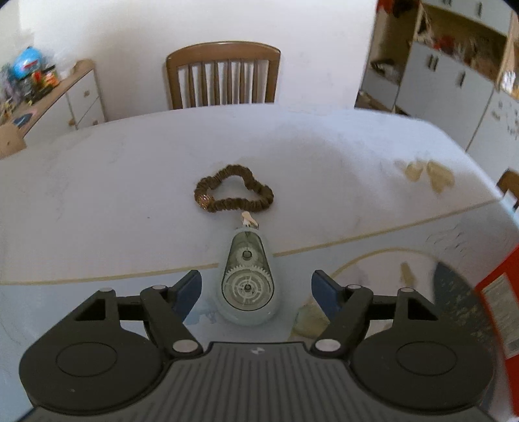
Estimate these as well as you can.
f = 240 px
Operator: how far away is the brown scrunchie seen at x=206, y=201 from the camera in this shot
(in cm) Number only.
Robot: 23.6
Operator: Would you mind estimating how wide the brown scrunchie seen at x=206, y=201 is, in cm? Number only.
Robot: 7.7
